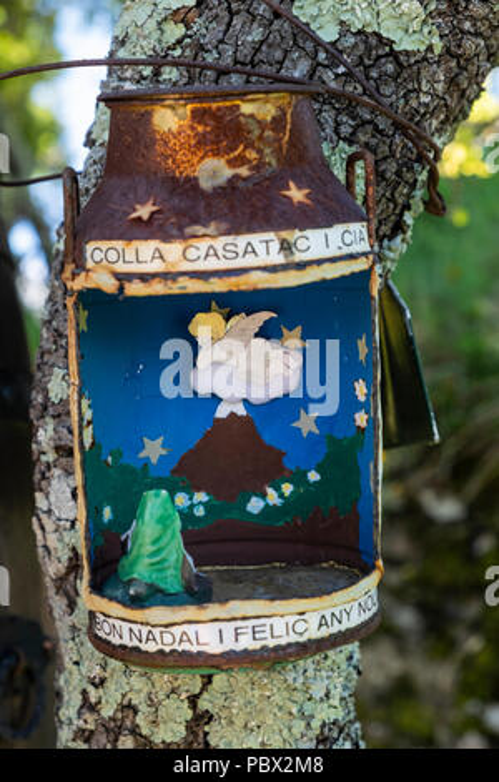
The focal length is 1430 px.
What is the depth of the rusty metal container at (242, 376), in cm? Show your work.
Edge pixels: (216, 91), (231, 666)
Real span ≈ 34.4 cm
Apparent span = sqrt((231 - 216)^2 + (666 - 91)^2) = 575 px
Distance = focal length * real span / apparent span = 1430 * 34.4 / 575 = 85.6 cm
